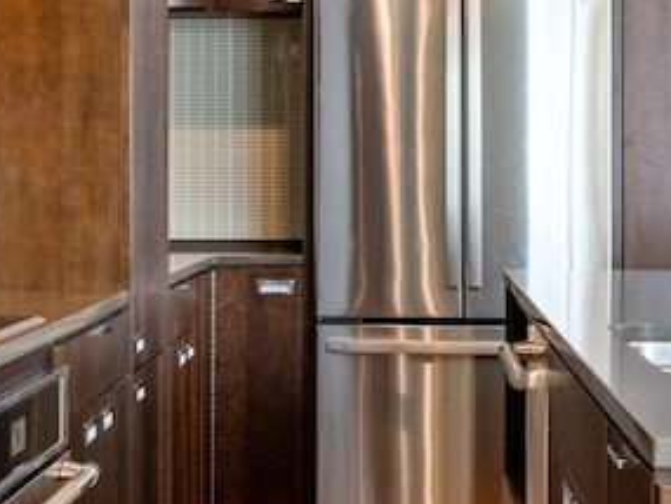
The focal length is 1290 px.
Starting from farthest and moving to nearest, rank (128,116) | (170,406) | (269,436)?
1. (269,436)
2. (170,406)
3. (128,116)

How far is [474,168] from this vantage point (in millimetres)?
3801

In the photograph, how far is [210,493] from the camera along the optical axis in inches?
160

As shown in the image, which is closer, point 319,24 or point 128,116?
point 128,116

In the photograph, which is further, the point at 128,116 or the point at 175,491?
the point at 175,491

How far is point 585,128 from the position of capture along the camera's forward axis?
378 cm

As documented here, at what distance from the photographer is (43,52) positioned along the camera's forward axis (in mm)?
2834

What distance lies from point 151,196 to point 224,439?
1208mm

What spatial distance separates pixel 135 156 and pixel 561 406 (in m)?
1.24

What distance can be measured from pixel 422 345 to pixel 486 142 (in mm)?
629

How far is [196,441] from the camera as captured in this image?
3808mm

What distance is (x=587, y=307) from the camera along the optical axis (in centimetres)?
230

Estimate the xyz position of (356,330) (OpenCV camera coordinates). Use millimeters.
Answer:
(65, 235, 3882)

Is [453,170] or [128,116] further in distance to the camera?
[453,170]

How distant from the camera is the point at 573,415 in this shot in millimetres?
1895

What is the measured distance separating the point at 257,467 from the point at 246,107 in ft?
3.93

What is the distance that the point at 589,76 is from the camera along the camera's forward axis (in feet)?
12.4

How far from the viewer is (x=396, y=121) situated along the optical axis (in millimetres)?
3819

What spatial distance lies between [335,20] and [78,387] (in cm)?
173

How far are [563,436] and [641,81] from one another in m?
2.08

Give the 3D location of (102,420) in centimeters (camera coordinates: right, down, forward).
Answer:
(-46, 33, 260)

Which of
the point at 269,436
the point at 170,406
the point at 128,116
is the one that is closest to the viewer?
the point at 128,116

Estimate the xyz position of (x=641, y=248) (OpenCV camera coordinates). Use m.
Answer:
(0.93, -0.01, 3.87)
